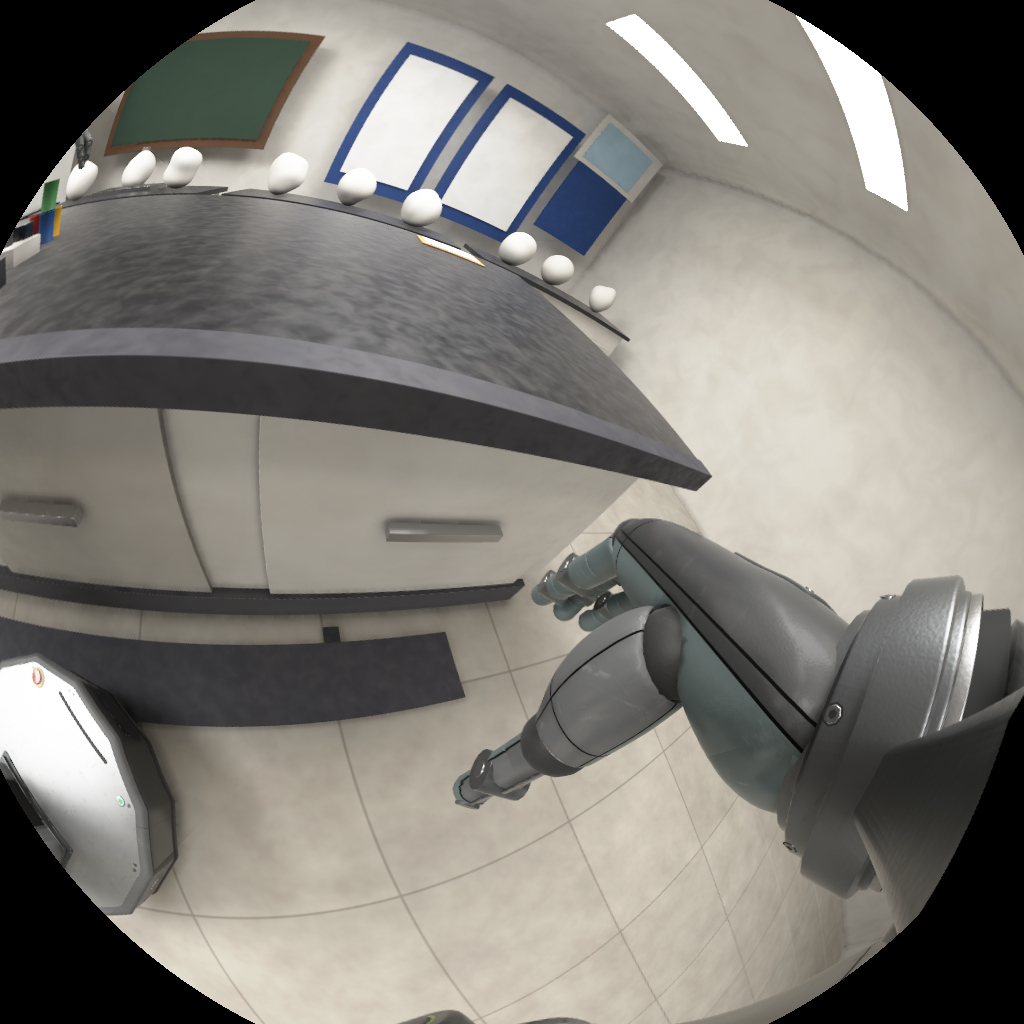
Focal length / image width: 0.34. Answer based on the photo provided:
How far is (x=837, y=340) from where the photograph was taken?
1.71 metres

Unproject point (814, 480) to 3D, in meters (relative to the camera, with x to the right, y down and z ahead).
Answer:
(2.430, -0.253, 2.016)

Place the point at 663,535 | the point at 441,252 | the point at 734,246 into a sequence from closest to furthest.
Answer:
the point at 663,535 → the point at 441,252 → the point at 734,246

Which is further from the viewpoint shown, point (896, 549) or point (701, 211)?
point (701, 211)

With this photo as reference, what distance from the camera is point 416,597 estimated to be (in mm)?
1005

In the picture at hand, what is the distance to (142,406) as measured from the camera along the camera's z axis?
0.20 meters

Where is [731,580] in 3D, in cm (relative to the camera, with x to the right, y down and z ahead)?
(5.2, 1.6, 7.0)

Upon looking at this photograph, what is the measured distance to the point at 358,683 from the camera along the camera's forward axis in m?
0.83

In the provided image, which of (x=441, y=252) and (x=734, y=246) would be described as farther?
(x=734, y=246)

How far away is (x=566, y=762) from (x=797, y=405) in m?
3.27

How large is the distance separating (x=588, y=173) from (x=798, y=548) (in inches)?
178.30

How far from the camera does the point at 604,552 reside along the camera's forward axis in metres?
0.15

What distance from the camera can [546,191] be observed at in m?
2.96

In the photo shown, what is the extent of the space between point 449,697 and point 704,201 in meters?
5.18

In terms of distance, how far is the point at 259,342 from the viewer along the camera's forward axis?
255 millimetres

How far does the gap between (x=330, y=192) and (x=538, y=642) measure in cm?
457.5

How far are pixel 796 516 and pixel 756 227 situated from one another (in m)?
3.02

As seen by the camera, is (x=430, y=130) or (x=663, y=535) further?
(x=430, y=130)

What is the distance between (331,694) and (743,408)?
135.50 inches

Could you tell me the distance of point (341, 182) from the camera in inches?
56.63

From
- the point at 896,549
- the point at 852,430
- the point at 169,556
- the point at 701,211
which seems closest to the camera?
the point at 169,556

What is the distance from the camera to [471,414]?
0.40 meters

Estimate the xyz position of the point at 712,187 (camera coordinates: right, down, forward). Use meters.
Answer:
(2.421, -3.919, 2.318)
